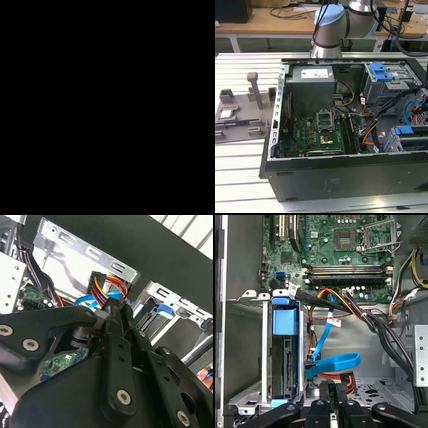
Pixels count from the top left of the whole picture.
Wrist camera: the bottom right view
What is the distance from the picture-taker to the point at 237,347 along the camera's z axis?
0.811 feet

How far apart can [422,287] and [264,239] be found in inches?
11.86

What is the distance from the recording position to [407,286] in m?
0.331

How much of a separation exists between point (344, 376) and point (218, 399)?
133 millimetres

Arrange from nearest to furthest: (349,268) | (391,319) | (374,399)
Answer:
(374,399)
(391,319)
(349,268)

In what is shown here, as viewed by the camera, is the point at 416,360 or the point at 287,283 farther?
the point at 287,283

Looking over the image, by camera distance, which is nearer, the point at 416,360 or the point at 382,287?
the point at 416,360

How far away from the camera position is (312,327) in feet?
0.869

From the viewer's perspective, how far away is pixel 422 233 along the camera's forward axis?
267mm

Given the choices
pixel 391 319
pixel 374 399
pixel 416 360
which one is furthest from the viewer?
pixel 391 319

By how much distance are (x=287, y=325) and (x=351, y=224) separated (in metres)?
0.259

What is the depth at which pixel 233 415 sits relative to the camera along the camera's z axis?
6.79 inches

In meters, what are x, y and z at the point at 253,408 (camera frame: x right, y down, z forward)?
(-0.071, 0.091, 0.180)

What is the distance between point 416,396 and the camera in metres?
0.172

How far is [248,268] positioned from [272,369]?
0.170 m

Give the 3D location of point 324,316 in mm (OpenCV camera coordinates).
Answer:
(6, -10, 337)

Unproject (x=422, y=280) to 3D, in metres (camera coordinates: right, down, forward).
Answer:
(0.191, -0.079, 0.331)

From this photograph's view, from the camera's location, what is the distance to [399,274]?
32.0 cm

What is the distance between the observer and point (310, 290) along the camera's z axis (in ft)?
1.080

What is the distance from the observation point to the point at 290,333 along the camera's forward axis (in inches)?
7.27

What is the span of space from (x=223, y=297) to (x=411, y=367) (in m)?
0.222

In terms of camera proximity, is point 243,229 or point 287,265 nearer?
point 243,229

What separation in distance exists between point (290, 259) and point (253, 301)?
162 mm
